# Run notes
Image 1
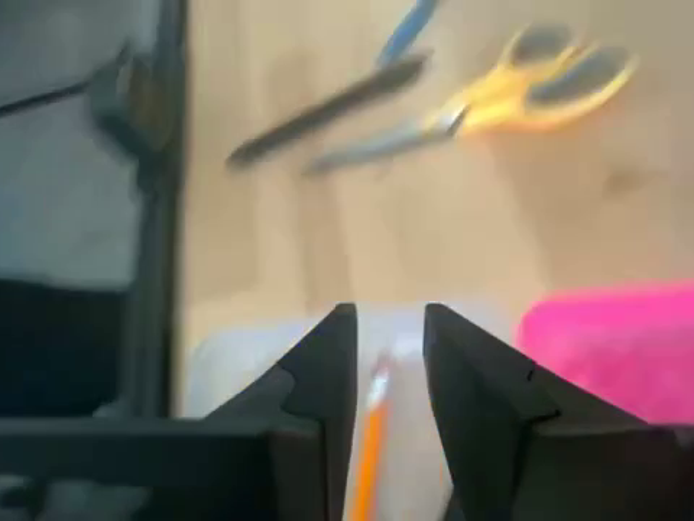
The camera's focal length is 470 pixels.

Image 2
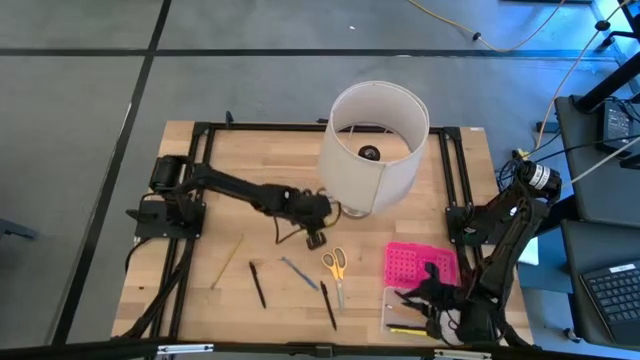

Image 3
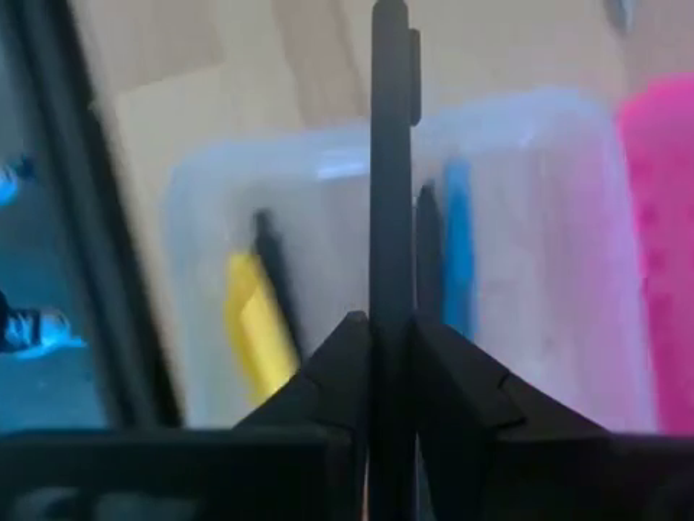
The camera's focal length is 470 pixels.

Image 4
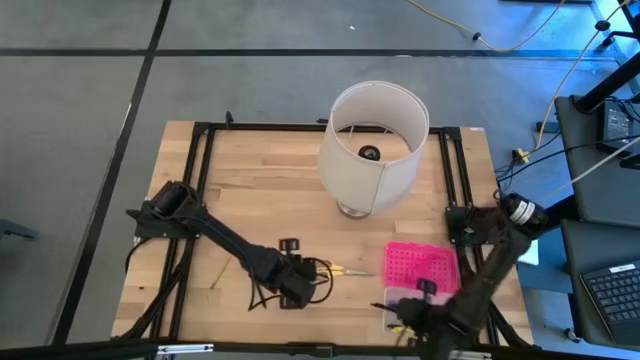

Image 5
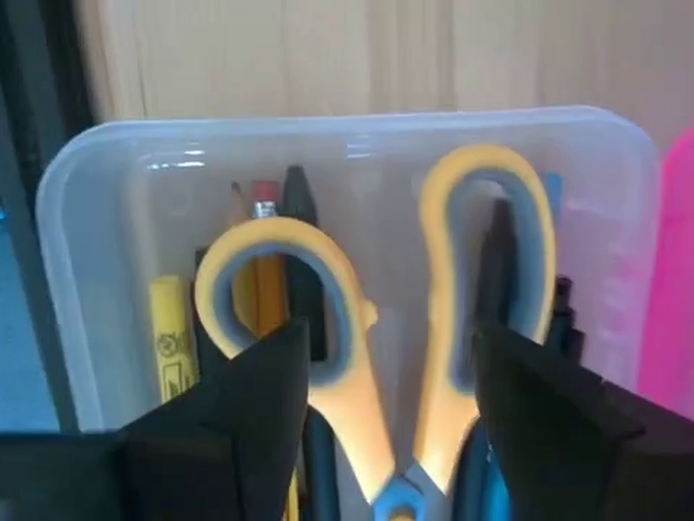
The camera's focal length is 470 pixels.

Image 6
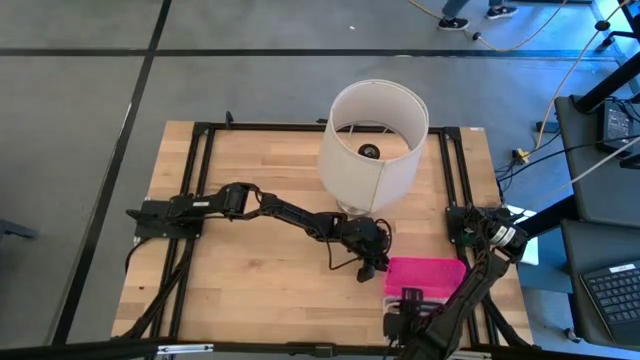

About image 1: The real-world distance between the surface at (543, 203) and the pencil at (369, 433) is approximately 14.4 cm.
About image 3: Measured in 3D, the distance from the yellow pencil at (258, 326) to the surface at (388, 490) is 7.2 cm.
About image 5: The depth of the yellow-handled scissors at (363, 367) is 12.1 cm.
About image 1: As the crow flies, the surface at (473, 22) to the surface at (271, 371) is 31.3 cm.
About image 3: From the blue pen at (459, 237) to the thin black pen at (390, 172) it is 7.4 cm.
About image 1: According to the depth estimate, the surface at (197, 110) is 33.3 cm from the camera.
